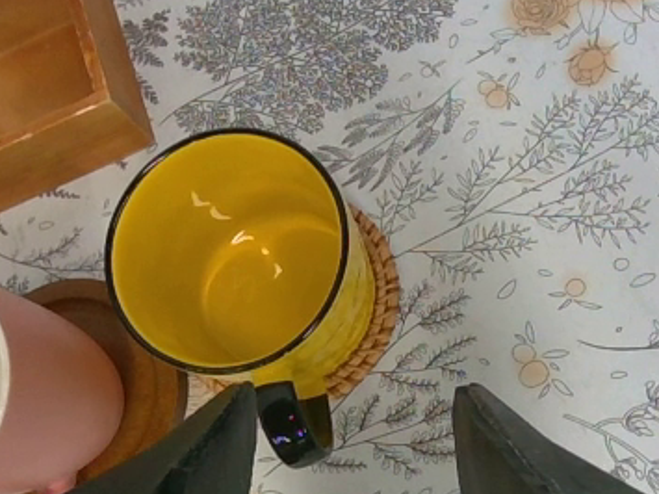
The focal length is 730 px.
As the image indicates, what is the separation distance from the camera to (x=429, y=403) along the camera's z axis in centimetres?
31.3

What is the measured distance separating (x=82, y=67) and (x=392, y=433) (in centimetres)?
24.9

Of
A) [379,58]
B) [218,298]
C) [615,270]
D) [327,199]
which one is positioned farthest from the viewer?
[379,58]

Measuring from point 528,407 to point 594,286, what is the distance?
61 millimetres

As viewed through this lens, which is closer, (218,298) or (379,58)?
(218,298)

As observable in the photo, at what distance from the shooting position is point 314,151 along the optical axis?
358mm

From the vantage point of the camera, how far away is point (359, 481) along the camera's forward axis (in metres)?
0.31

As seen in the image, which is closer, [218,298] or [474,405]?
[474,405]

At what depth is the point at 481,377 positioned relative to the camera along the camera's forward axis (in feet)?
1.02

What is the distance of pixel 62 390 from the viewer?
0.864ft

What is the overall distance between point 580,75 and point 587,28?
0.079 feet

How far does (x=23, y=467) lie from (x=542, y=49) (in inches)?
11.29

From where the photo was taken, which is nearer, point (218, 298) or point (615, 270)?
point (615, 270)

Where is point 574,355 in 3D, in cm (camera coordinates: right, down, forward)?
(10.6, 4.7, 30.6)

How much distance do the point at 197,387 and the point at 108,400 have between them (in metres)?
0.04

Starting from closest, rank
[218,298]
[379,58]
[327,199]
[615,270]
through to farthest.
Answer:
[327,199] → [615,270] → [218,298] → [379,58]

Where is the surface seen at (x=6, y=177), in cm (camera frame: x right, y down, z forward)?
(-15.5, -3.3, 35.8)

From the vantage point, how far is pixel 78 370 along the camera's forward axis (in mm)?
280

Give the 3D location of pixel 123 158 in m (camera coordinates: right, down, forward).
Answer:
(-0.105, -0.044, 0.379)

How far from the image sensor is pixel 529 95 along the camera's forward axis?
34.4 centimetres

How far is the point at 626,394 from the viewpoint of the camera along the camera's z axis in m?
0.30

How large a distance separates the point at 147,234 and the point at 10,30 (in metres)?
0.19

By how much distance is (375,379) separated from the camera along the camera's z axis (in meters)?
0.32
